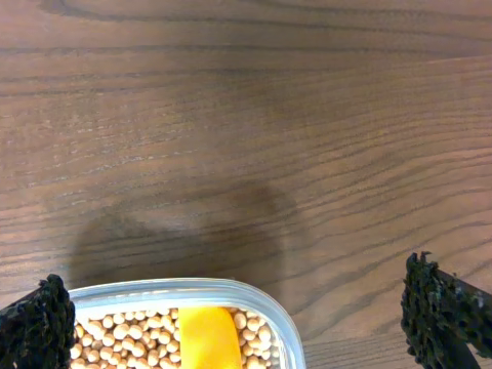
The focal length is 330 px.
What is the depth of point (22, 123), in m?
0.22
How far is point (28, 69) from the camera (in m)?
0.22
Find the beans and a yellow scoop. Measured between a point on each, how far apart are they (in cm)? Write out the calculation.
Beans: pixel (129, 333), depth ≈ 17.7 cm
Yellow scoop: pixel (208, 336), depth ≈ 16.6 cm
Offset in the image plane ≈ 4.3 cm
Depth offset = 17.7 - 16.6 = 1.1 cm
Straight-line distance = sqrt(offset in the image plane^2 + depth offset^2) = sqrt(4.3^2 + 1.1^2) = 4.4 cm
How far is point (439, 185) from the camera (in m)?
0.24
